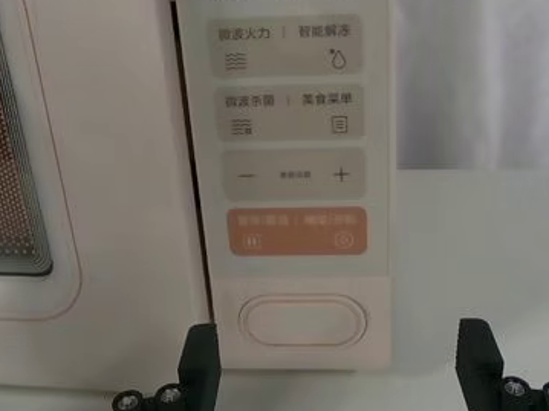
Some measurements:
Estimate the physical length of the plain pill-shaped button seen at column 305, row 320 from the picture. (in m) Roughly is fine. About 0.06 meters.
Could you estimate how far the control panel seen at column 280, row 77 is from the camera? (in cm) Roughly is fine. About 23 centimeters.
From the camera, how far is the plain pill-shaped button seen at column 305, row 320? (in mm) About 273 millimeters.
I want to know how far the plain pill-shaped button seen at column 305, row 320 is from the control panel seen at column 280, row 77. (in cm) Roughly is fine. About 11 centimeters.
